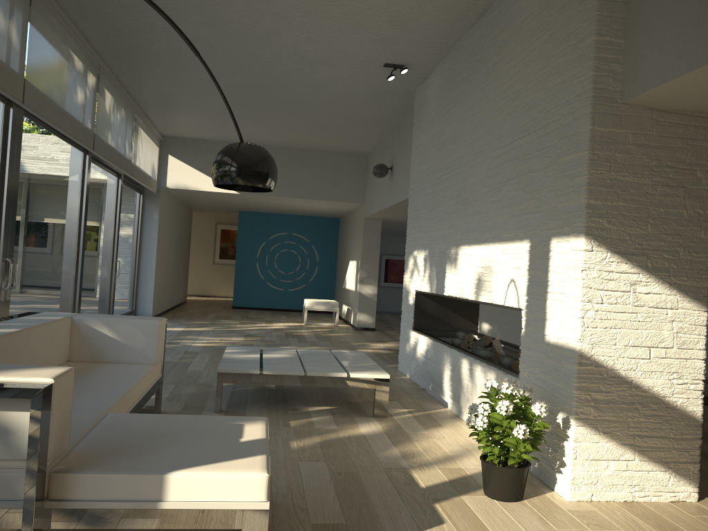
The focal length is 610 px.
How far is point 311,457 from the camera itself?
339 cm

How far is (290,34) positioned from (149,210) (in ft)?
18.7

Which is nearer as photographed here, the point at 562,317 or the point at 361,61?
the point at 562,317

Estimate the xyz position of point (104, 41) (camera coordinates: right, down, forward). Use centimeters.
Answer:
(-237, -204, 581)

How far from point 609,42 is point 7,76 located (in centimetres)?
380

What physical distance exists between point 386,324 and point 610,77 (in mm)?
9405

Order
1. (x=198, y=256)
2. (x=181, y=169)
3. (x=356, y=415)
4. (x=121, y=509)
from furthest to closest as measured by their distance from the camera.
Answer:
1. (x=198, y=256)
2. (x=181, y=169)
3. (x=356, y=415)
4. (x=121, y=509)

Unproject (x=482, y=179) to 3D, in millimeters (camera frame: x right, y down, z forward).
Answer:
(933, -566, 4438)

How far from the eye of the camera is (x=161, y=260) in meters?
10.7

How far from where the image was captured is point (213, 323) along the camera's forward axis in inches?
404

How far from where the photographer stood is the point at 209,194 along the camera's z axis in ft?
35.3

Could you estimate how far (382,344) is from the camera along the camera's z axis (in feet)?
28.8

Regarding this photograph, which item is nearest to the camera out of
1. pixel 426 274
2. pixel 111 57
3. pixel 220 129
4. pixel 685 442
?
pixel 685 442

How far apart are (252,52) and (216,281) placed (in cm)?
1219

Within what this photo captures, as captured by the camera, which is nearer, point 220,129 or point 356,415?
point 356,415

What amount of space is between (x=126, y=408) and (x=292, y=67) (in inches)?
164

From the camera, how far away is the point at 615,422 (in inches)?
118

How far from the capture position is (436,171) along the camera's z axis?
18.6 ft

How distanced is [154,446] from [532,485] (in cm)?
196

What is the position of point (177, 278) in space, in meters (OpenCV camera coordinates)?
(-3.71, 0.45, 12.87)

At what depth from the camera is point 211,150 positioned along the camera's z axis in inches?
404

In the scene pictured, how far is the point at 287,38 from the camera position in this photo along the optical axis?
17.8 feet

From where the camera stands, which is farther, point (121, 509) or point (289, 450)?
point (289, 450)
